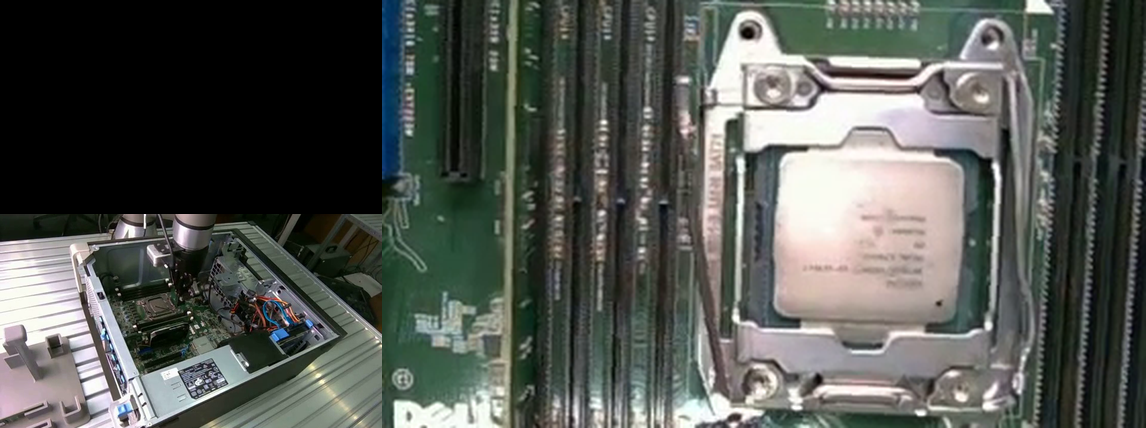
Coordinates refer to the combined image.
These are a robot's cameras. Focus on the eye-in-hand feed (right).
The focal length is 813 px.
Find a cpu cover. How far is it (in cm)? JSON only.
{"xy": [861, 110], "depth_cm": 18.4}
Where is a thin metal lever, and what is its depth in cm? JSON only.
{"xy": [709, 312], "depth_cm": 19.3}
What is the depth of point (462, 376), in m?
0.200
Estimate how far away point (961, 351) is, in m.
0.185
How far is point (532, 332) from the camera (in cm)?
18.5
